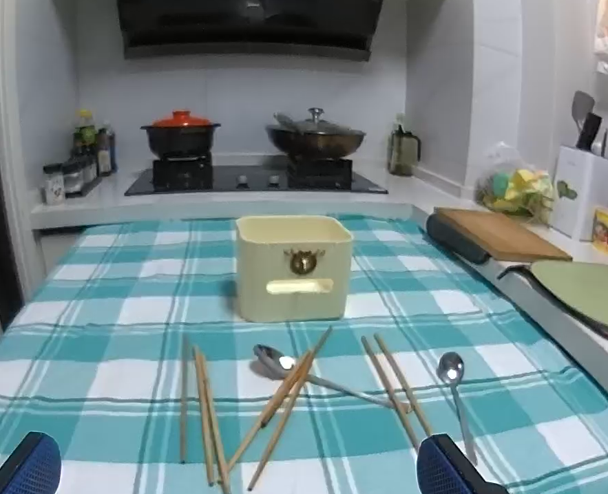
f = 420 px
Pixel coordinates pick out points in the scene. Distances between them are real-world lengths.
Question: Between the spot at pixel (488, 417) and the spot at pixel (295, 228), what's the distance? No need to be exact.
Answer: 414 mm.

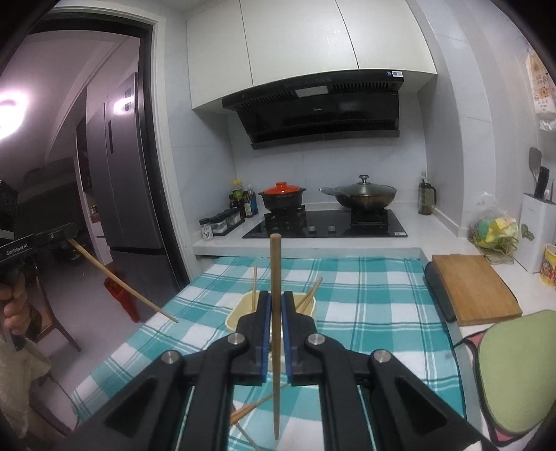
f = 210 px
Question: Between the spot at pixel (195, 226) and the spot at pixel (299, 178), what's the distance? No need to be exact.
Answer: 691 mm.

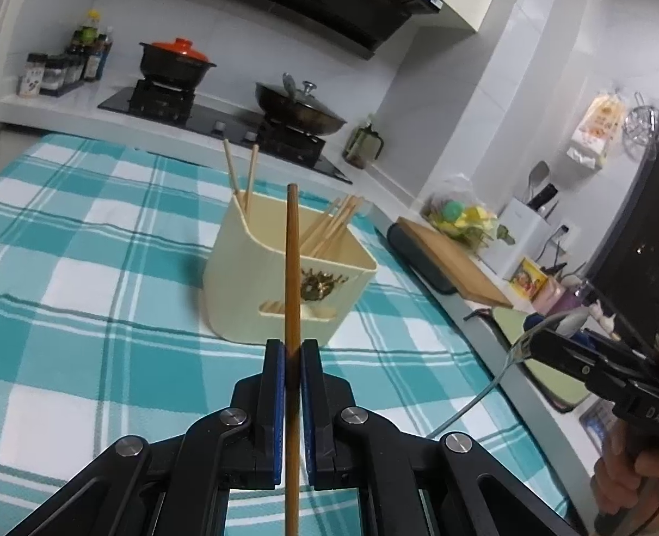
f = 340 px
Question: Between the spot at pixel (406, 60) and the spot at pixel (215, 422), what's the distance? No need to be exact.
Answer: 1551 mm.

